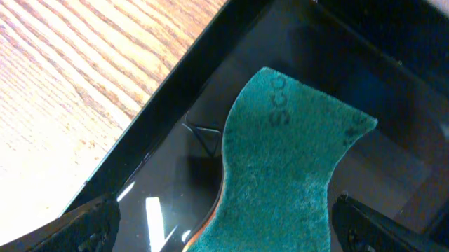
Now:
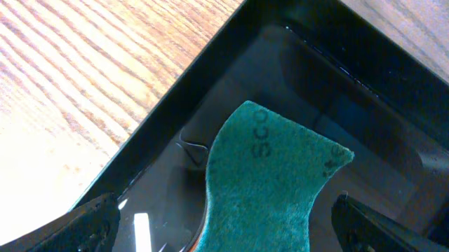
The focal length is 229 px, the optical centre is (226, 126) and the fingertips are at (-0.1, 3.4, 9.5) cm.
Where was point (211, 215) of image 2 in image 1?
[228, 185]
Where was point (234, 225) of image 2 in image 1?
[252, 195]
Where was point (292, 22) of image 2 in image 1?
out of view
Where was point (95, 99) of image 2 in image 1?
[106, 73]
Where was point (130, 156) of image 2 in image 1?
[139, 133]
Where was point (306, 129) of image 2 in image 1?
[326, 96]
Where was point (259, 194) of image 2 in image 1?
[278, 163]
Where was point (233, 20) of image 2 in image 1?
out of view
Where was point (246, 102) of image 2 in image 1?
[263, 69]
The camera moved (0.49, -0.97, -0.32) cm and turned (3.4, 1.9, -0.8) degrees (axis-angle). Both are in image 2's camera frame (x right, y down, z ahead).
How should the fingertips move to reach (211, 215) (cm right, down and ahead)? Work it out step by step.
Same point in image 1: (228, 185)
Lens distortion: small
With the camera's turn undone = (228, 185) rotated by (-3.4, -1.9, 0.8) degrees = (219, 200)
Shift in y = 200 − 215 = -15 px
Pixels from centre = 200 − 126 = 74 px
Depth = (focal length × move down − pixels from centre × move ahead) / shift = (229 × (-0.97) − 74 × (-0.32)) / (-15) = (-222.13 − (-23.68)) / (-15) = -198.45 / (-15) = 13.2 cm
Right of the camera = (x − centre x) × depth / focal length = (211 − 226) × 13.2 / 229 = -0.9 cm
Down from the camera = (y − centre y) × depth / focal length = (215 − 126) × 13.2 / 229 = 5.1 cm
From the fingertips = (right, down, depth) − fingertips = (-0.9, 5.1, 13.2) − (-0.1, 3.4, 9.5) = (-0.8, 1.7, 3.7) cm
Would closing now pinch that exact spot? no
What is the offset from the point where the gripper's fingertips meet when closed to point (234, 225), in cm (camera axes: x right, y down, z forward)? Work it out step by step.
Same point in image 1: (252, 195)
Lens distortion: small
With the camera's turn undone = (252, 195) rotated by (-3.4, -1.9, 0.8) degrees = (244, 210)
Shift in y = 210 − 225 = -15 px
Pixels from centre = 210 − 126 = 84 px
Depth = (focal length × move down − pixels from centre × move ahead) / shift = (229 × (-0.97) − 84 × (-0.32)) / (-15) = (-222.13 − (-26.88)) / (-15) = -195.25 / (-15) = 13.0 cm
Right of the camera = (x − centre x) × depth / focal length = (234 − 226) × 13.0 / 229 = 0.5 cm
Down from the camera = (y − centre y) × depth / focal length = (225 − 126) × 13.0 / 229 = 5.6 cm
From the fingertips = (right, down, depth) − fingertips = (0.5, 5.6, 13.0) − (-0.1, 3.4, 9.5) = (0.6, 2.2, 3.5) cm
Would closing now pinch that exact spot? no
